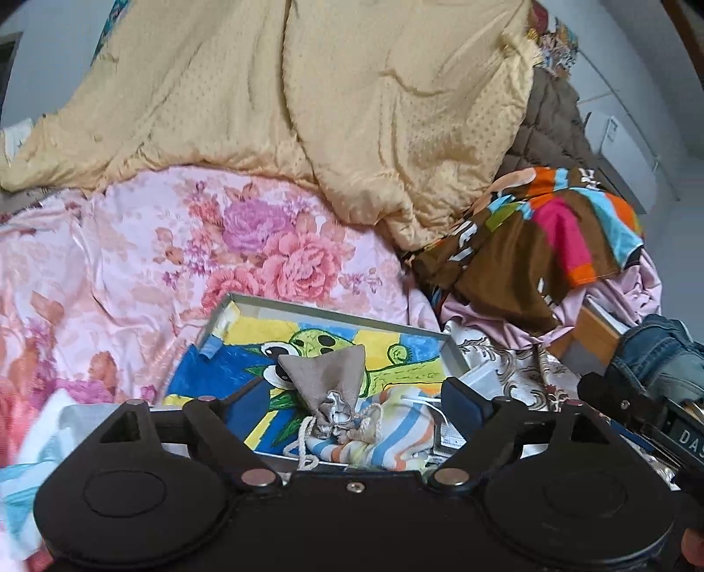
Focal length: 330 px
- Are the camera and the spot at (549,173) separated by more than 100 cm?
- no
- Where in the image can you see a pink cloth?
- (615,291)
